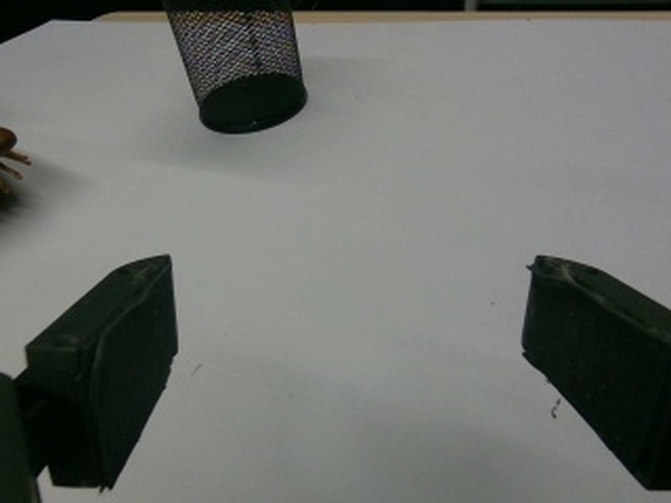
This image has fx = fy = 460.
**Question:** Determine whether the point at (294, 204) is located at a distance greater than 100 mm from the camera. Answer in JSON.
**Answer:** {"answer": true}

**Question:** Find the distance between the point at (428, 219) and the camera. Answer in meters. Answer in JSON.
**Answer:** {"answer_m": 0.232}

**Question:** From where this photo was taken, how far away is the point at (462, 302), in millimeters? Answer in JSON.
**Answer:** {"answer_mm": 193}

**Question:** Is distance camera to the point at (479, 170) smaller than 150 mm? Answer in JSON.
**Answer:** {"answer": false}

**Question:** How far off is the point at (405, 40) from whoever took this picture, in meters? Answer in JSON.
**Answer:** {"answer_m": 0.402}

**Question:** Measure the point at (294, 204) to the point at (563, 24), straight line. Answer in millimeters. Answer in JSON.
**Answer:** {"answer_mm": 297}

